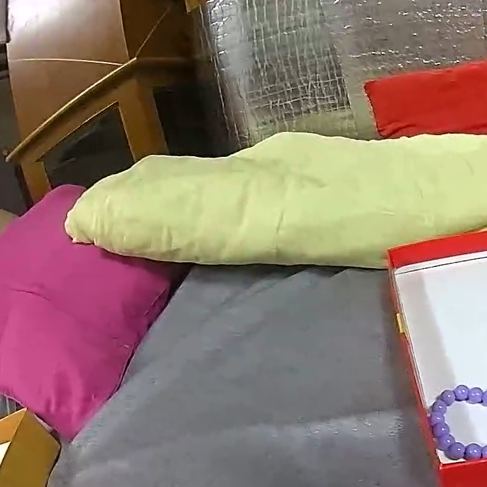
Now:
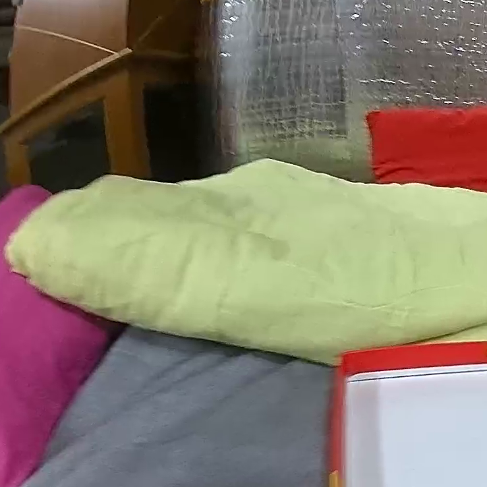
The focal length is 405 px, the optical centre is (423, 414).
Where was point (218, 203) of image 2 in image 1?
[253, 163]
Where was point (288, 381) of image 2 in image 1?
[343, 283]
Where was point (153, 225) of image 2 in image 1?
[207, 177]
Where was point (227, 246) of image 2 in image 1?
[275, 184]
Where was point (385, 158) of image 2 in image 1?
[388, 120]
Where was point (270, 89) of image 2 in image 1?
[271, 76]
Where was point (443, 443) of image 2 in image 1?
[481, 299]
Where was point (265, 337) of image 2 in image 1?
[319, 249]
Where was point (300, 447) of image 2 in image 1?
[361, 321]
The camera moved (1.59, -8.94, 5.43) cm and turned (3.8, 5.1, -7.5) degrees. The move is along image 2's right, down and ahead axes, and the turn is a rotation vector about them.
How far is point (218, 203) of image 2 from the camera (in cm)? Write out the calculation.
In image 1: (253, 163)
Lens distortion: too large to triangulate
Depth by eye ~ 36.1 cm
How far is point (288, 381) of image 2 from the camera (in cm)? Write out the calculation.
In image 1: (343, 283)
Lens distortion: too large to triangulate
Depth by eye ~ 33.4 cm
